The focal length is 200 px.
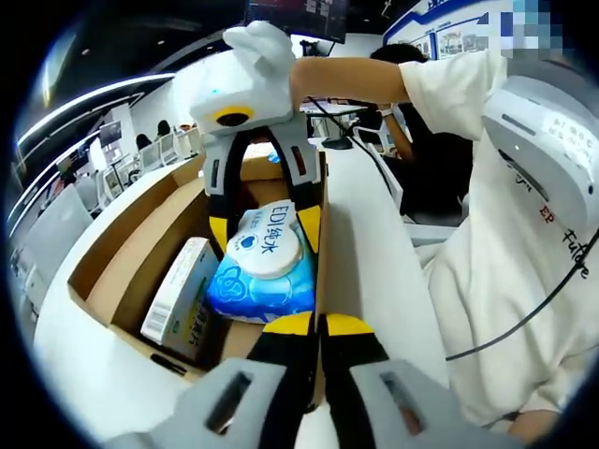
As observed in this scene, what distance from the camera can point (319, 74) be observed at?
188 mm

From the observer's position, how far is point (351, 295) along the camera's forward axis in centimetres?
19.6

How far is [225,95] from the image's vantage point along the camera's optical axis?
8.8 cm

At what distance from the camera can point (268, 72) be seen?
0.307 feet

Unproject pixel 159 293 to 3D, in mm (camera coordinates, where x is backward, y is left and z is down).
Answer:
(-128, 136, 58)

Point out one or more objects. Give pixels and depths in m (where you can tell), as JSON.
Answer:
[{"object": "open cardboard shoe box", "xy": [122, 253]}, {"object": "white carton", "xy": [177, 299], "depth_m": 0.126}, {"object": "white lid", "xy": [266, 254], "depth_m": 0.163}, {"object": "white shirt", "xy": [505, 308]}]

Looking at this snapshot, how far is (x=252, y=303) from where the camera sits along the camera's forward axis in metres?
0.143

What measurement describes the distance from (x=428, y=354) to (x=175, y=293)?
230mm

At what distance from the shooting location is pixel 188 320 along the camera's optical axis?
0.136m

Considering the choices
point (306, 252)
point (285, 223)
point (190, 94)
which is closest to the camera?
point (190, 94)

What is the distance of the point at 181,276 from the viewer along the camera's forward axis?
0.144 metres

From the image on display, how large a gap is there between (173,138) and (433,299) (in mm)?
4029

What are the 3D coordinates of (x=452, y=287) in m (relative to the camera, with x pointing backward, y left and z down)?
(-0.196, -0.177, 0.076)

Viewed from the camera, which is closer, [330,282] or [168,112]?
[330,282]

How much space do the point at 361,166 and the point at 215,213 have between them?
37.8cm

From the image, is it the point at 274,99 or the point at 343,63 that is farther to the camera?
the point at 343,63

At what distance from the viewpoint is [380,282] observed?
8.04 inches

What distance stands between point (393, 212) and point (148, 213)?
418mm
